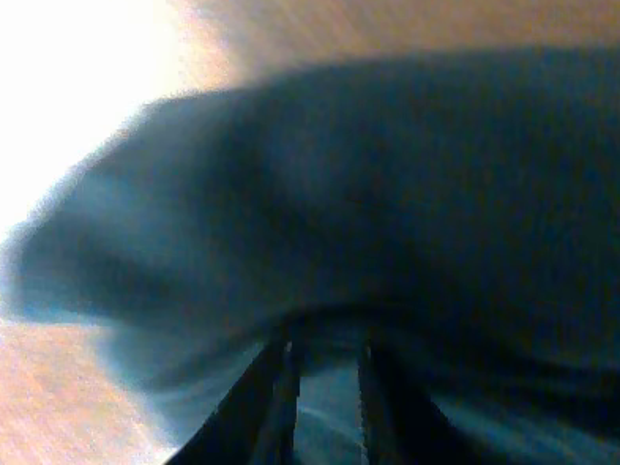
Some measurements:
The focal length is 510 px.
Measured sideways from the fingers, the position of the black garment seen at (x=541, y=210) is 58 mm right.
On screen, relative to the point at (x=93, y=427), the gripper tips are higher.
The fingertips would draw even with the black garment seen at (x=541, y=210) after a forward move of 49 mm.
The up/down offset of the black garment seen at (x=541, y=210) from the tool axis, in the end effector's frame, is 7 mm up.
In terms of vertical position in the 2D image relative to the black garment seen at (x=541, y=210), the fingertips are further down.
